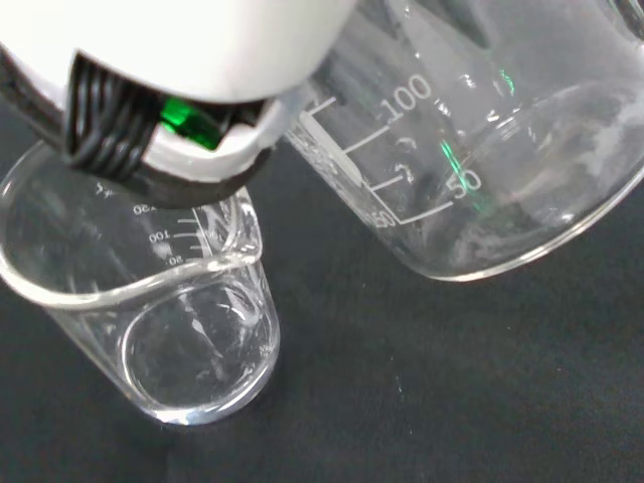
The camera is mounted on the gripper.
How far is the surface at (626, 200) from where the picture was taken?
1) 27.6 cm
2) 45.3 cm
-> 1)
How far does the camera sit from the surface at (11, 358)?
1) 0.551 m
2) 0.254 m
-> 2)
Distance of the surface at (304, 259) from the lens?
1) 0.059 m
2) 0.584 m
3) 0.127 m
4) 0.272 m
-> 4)
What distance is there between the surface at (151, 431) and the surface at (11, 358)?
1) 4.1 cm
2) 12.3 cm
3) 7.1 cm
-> 3)
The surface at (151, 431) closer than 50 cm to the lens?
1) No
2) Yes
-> 2)
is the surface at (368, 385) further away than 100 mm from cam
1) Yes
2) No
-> 1)
